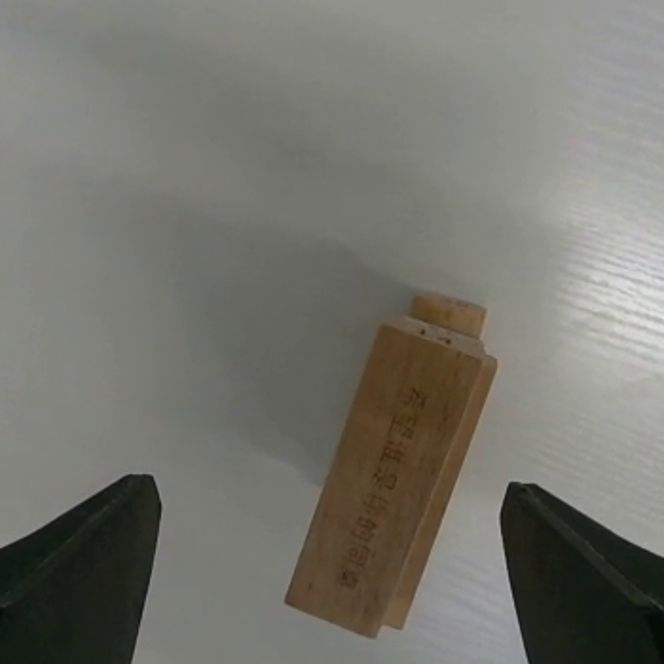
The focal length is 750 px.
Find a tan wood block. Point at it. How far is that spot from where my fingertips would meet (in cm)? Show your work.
Where the fingertips would meet: pixel (324, 495), depth ≈ 14.9 cm
Tan wood block: pixel (424, 376), depth ≈ 16.6 cm
Ahead = object depth - fingertip depth = 16.6 - 14.9 = 1.7 cm
Right of the fingertips ≈ 2.2 cm
Down from the fingertips ≈ -2.4 cm
Straight-line distance = √(ahead² + right² + down²) = √(1.7² + 2.2² + (-2.4)²) = 3.7 cm
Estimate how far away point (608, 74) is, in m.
0.234
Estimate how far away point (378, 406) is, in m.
0.169
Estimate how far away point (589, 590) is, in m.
0.097
